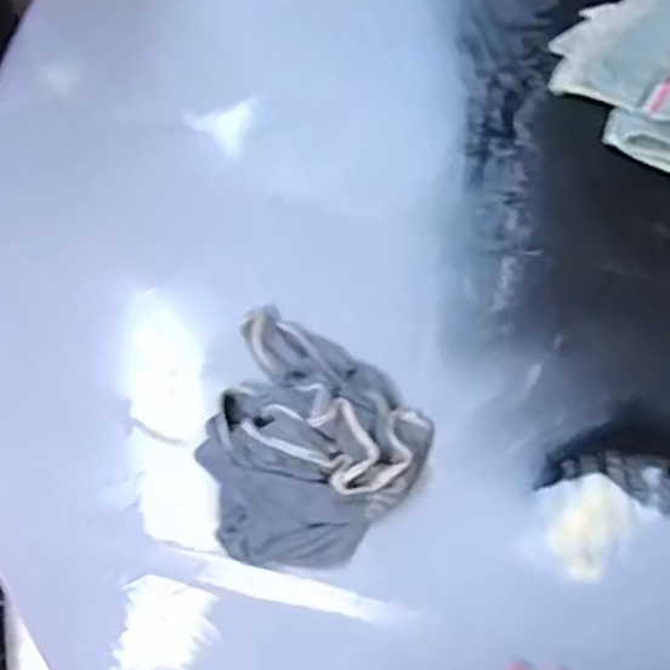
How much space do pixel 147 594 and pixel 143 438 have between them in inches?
5.35

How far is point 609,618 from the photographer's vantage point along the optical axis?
588 mm

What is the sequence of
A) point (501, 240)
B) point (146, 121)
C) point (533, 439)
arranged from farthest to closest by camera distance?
point (146, 121)
point (501, 240)
point (533, 439)

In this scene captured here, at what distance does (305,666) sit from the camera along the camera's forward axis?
2.101ft

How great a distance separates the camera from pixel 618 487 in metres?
0.62

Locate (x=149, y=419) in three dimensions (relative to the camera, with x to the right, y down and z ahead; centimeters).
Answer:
(-16.3, 7.5, 72.7)

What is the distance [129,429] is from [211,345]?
103 millimetres

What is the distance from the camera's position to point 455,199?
2.446 feet

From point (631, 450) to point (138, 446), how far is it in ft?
1.33

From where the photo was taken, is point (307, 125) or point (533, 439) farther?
point (307, 125)

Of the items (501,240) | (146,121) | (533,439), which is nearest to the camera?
(533,439)

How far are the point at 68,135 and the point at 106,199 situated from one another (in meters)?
0.10

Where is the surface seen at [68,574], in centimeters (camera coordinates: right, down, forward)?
(-22.1, 19.9, 66.8)

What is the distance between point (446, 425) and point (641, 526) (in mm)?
161

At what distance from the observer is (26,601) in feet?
2.16

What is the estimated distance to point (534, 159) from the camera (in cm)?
76.4

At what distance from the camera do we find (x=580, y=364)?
0.67 meters

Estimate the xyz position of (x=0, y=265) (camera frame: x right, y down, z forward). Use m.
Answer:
(-0.312, -0.063, 0.779)

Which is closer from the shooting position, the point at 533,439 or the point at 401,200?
the point at 533,439

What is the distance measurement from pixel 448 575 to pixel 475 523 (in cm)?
4.4

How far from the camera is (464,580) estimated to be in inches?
24.02

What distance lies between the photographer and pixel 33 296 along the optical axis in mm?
764

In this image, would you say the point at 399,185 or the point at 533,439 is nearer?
the point at 533,439
